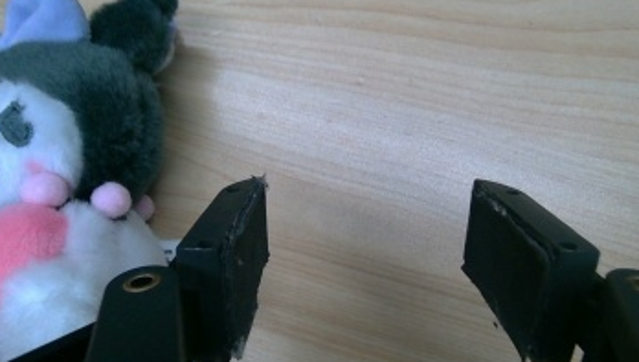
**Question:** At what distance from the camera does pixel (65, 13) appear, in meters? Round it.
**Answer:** 0.12

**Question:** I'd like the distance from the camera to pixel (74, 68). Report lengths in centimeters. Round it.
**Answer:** 11

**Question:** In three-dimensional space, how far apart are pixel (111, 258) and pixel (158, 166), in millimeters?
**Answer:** 38

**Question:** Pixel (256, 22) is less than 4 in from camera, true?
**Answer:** no

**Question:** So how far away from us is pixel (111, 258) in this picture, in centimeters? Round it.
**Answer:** 11

